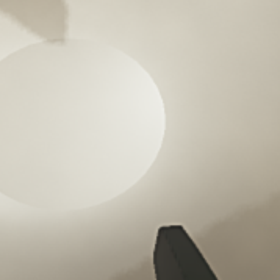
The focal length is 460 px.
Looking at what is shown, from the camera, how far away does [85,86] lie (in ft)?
0.521

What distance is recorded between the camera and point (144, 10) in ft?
0.468

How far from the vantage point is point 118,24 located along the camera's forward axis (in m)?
0.147

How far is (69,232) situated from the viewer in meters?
0.192

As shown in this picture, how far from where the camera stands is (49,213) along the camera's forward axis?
0.187 meters
